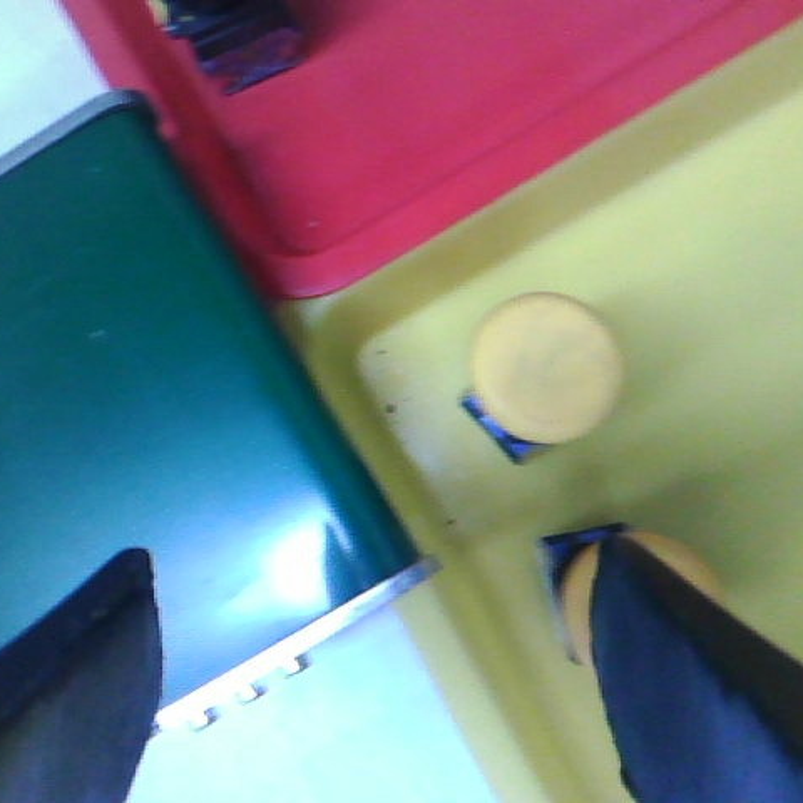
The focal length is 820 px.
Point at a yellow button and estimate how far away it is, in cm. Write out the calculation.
Position in the image: (546, 368)
Edge pixels: (487, 317), (592, 429)
Size in the image = √((592 − 487)² + (429 − 317)²) = 154 px
True size ≈ 3.8 cm
Depth = focal length × true size ÷ size in the image = 820 × 3.8 ÷ 154 = 20.2 cm
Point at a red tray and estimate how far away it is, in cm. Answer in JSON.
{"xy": [429, 117], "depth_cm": 29.7}
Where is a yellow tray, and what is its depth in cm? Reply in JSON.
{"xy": [745, 283], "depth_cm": 27.7}
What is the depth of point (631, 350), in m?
0.28
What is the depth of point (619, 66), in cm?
28.9
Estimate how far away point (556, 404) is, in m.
0.20
